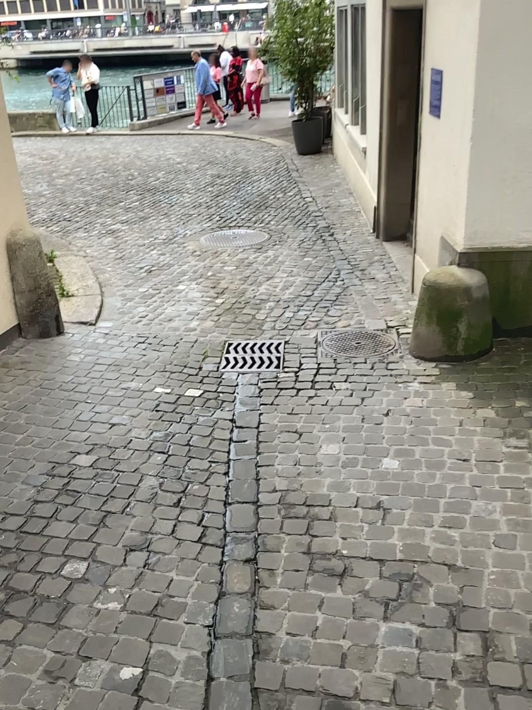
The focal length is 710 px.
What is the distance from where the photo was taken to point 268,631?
7.15ft

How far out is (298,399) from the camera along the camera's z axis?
3740 millimetres

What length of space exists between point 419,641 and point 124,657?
2.82ft

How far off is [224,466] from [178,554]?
63 centimetres

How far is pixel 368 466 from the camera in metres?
3.04

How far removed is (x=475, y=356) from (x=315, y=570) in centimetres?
204

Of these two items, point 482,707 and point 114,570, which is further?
point 114,570

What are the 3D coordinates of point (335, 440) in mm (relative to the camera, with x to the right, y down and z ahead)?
(320, 393, 3296)

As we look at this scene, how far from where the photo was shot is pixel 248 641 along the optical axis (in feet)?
7.04

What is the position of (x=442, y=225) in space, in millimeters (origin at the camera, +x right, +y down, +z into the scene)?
(1137, -832, 4613)

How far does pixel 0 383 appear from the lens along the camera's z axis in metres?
3.94

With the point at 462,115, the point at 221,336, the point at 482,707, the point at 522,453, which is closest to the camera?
the point at 482,707

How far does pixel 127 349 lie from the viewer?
4.44m

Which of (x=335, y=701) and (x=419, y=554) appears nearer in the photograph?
(x=335, y=701)

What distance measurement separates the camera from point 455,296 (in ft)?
13.2

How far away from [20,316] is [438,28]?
319 cm

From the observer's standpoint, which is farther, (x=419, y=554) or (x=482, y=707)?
(x=419, y=554)

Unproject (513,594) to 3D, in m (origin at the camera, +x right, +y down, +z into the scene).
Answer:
(0.77, 0.74, 2.23)

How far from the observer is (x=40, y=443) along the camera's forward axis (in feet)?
10.8

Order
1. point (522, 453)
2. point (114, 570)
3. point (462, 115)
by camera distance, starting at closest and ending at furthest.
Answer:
point (114, 570)
point (522, 453)
point (462, 115)

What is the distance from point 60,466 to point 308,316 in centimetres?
236

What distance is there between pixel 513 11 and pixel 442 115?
959mm

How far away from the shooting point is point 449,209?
14.8 ft
